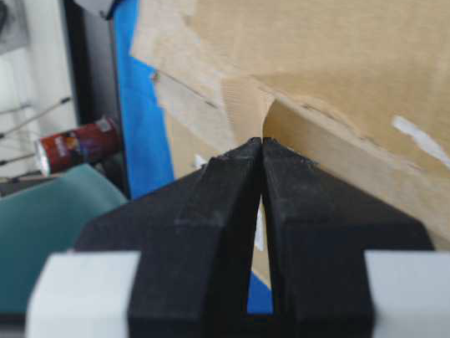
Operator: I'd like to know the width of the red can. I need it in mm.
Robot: 48
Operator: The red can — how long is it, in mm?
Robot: 117
